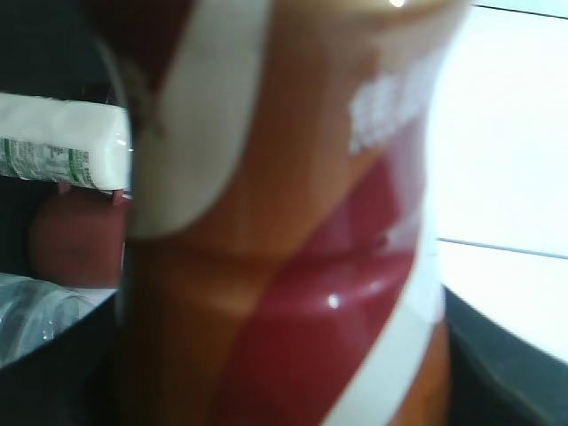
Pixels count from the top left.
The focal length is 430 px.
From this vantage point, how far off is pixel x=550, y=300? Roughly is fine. 420 millimetres
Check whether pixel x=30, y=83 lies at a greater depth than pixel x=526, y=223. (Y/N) N
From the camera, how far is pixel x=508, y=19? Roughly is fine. 437 millimetres
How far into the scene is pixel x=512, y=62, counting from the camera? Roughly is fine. 434 millimetres
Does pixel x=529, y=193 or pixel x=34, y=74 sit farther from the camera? pixel x=529, y=193
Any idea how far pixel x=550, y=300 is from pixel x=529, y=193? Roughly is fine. 104 millimetres
